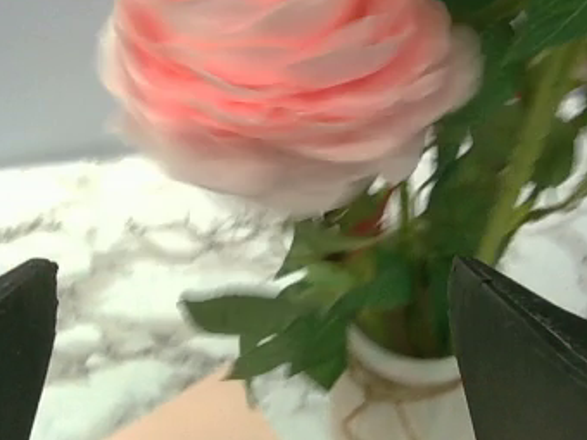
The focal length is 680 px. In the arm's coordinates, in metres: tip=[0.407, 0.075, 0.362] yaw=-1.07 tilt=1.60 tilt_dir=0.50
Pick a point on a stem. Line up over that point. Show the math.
Stem: at (555, 81)
Where the gripper would land: (249, 274)
Offset right in the picture ≈ 0.076 m
Offset up in the picture ≈ 0.044 m
Picture right, in the arm's axes = (cos(yaw), sin(yaw)) = (cos(-1.07), sin(-1.07)) = (0.480, -0.877)
Picture up, in the arm's axes = (-sin(yaw), cos(yaw)) = (0.877, 0.480)
Move = offset right × picture right + offset up × picture up = 0.076 × (0.480, -0.877) + 0.044 × (0.877, 0.480) = (0.075, -0.046) m
New position = tip + move = (0.407, 0.075) + (0.075, -0.046) = (0.482, 0.029) m
Length of the move = √(0.075² + (-0.046)²) = 0.088 m
Already lined up (within 0.02 m)? 0.088 ≥ 0.02, so no
